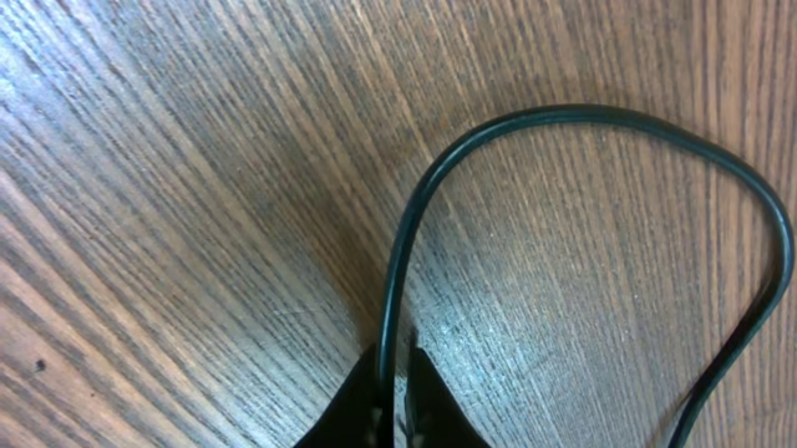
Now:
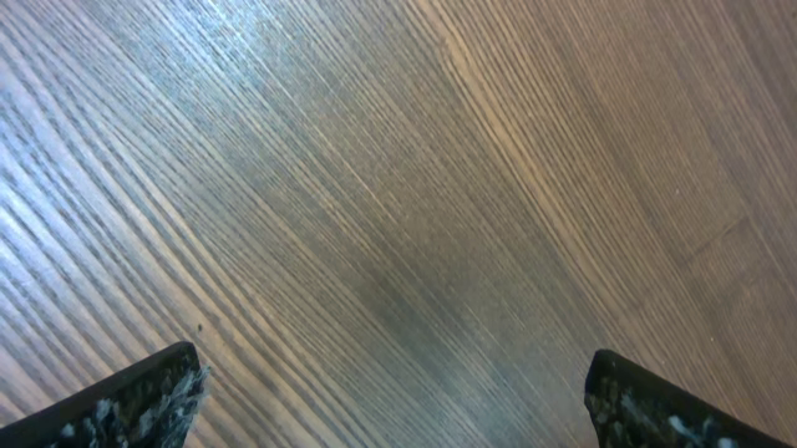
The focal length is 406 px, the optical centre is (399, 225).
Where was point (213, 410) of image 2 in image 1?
out of view
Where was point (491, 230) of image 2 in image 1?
[623, 282]
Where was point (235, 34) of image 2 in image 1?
out of view
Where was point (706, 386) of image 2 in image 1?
out of view
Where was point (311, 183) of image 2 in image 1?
[314, 128]
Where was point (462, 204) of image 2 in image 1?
[596, 230]
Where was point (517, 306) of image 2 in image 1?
[607, 394]
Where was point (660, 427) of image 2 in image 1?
on the gripper
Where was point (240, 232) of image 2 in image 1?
[137, 202]
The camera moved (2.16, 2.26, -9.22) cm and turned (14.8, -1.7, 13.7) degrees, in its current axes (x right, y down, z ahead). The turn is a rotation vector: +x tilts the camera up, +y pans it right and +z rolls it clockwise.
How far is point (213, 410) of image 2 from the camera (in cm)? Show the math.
Same point in image 1: out of view, so can't triangulate
Depth ≈ 16.9 cm
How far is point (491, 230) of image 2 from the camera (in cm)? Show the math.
Same point in image 1: (623, 282)
Lens distortion: small
Without the rotation = (623, 282) rotated by (-14.8, 1.7, -13.7) degrees = (673, 334)
Parallax in x = 673 - 491 = 182 px
Pixels from centre = 673 - 399 = 274 px
Depth = (focal length * move right - pixels from centre * move ahead) / parallax = (406 * 2.16 - 274 * (-9.22)) / 182 = (876.96 - (-2526.28)) / 182 = 3403.24 / 182 = 18.7 cm
